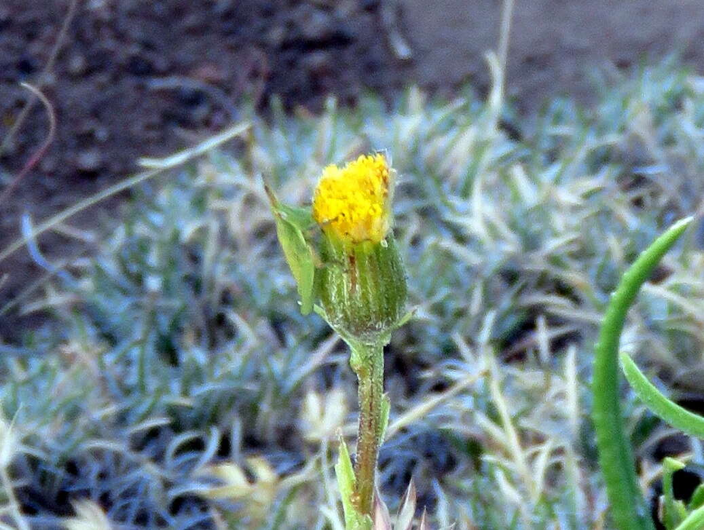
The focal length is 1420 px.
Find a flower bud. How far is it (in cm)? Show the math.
Location: (359, 250)
Edges: (352, 162), (367, 342)
Size in the image = √((367 − 352)² + (342 − 162)²) = 181 px
Physical size ≈ 1.5 cm
Depth = focal length × physical size / size in the image = 1420 × 1.5 / 181 = 11.8 cm
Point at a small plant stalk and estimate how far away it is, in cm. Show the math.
Location: (367, 421)
Edges: (364, 513), (370, 347)
Size in the image = √((370 − 364)² + (513 − 347)²) = 166 px
Physical size ≈ 1.4 cm
Depth = focal length × physical size / size in the image = 1420 × 1.4 / 166 = 12.0 cm
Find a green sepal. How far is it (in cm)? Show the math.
Location: (297, 246)
Edges: (265, 184), (311, 308)
Size in the image = √((311 − 265)² + (308 − 184)²) = 132 px
Physical size ≈ 1.1 cm
Depth = focal length × physical size / size in the image = 1420 × 1.1 / 132 = 11.8 cm
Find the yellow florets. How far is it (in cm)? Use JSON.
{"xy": [354, 200], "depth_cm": 11.9}
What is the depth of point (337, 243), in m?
0.12
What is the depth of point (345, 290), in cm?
12.1
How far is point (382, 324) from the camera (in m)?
0.12
